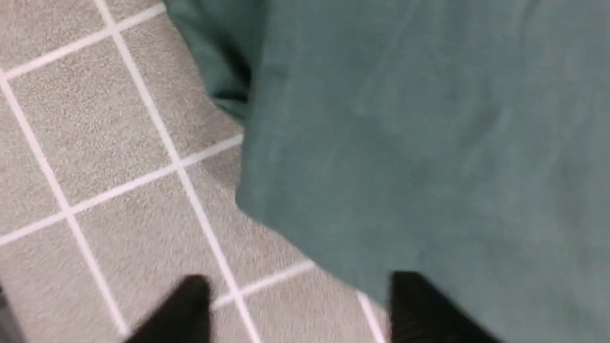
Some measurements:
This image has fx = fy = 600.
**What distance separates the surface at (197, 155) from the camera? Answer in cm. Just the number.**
20.7

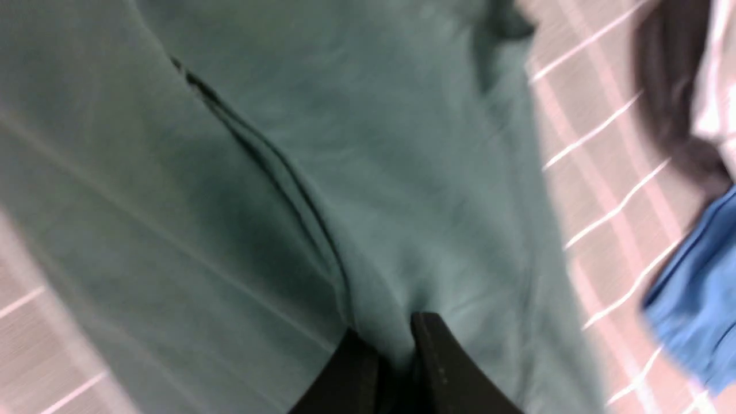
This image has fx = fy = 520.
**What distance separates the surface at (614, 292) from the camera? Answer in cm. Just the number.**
33.2

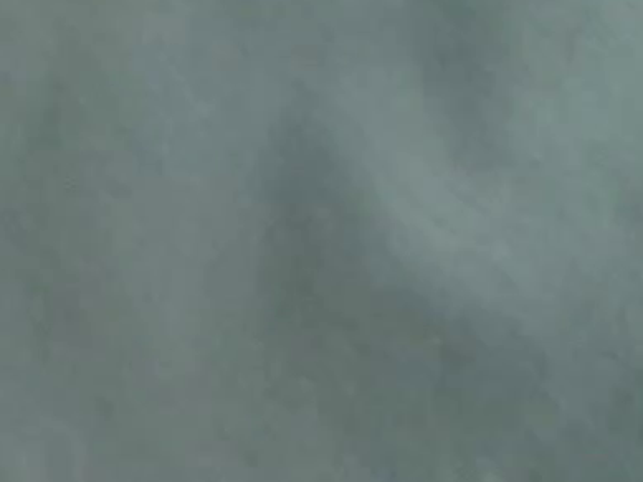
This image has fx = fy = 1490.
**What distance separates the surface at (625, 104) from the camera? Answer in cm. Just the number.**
20.1

